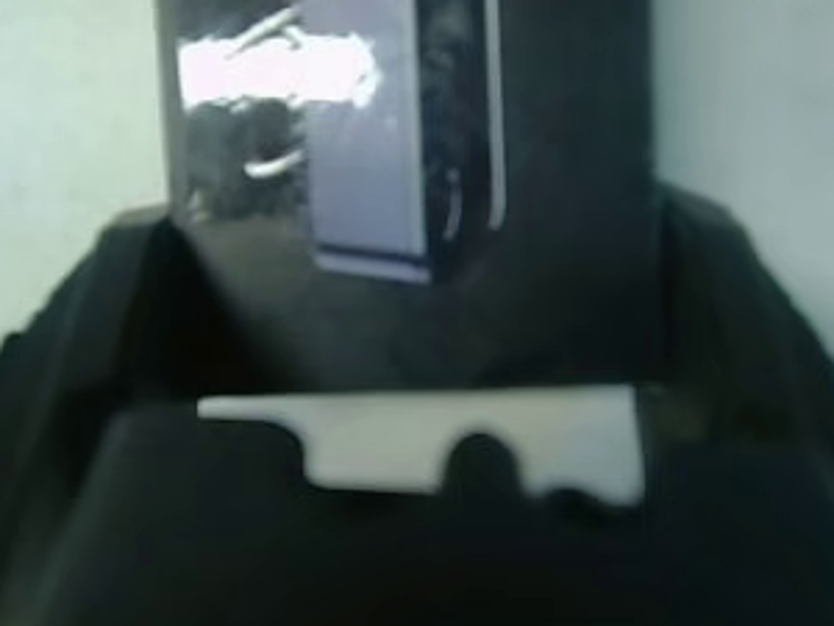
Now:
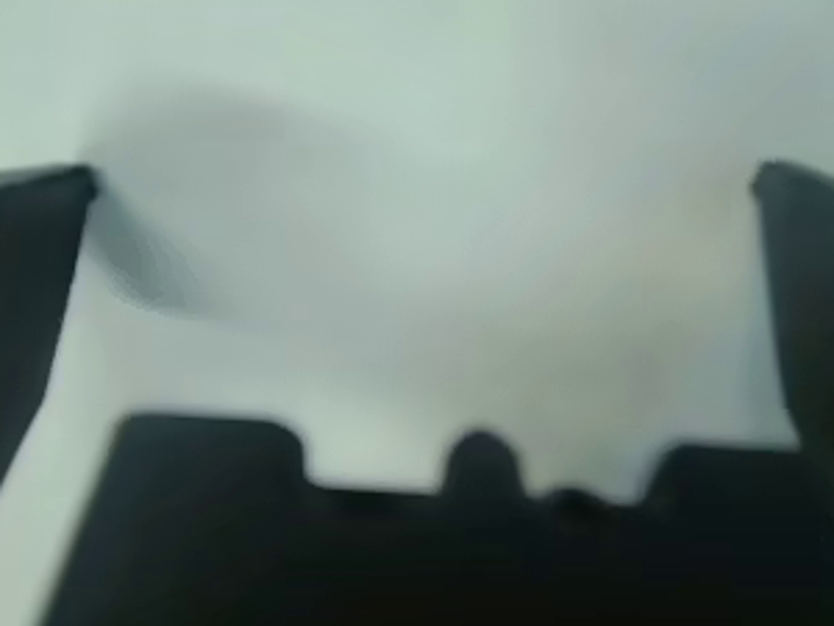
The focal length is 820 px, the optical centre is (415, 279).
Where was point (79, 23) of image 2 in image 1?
out of view
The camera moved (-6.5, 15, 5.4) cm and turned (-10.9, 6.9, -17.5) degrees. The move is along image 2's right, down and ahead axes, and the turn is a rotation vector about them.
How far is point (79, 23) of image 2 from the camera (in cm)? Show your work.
Match in image 1: out of view, so can't triangulate
Depth ≈ 11.3 cm
